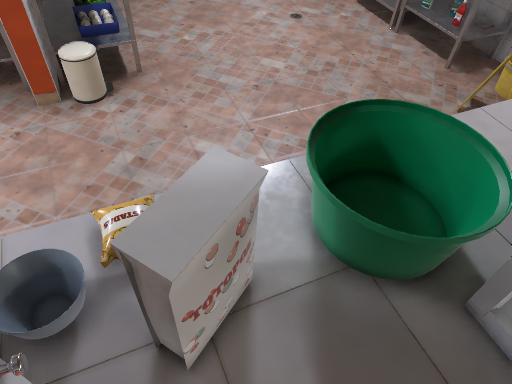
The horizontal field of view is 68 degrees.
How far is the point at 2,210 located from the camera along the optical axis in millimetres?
2142

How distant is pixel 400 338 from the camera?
67.4 centimetres

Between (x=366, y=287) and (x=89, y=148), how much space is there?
2.260 metres

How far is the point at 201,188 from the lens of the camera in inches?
19.13

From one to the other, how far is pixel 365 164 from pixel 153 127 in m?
2.059

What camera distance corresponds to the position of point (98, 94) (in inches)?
111.56

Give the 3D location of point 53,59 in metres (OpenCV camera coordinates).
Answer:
(-1.493, -0.977, 2.823)

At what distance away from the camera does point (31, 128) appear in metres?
2.627

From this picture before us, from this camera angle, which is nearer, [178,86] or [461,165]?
[461,165]

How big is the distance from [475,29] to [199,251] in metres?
3.887

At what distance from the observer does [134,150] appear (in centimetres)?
252.7

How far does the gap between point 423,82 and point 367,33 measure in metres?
0.935

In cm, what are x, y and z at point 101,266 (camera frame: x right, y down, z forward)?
(-29.9, 14.4, 74.2)

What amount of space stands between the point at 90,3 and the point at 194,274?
349.7 cm

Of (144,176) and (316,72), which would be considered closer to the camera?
(144,176)

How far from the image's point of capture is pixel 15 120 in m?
2.676

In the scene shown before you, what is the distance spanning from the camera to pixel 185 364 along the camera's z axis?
62.7cm

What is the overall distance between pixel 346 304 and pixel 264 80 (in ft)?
8.915

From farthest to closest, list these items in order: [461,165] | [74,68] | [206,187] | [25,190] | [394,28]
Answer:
[394,28], [74,68], [25,190], [461,165], [206,187]

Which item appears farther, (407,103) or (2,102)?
(2,102)

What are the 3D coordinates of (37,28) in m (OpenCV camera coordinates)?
(-1.517, -1.135, 2.658)

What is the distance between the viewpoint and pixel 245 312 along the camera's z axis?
693 millimetres

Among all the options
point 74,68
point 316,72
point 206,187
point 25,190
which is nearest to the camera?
point 206,187
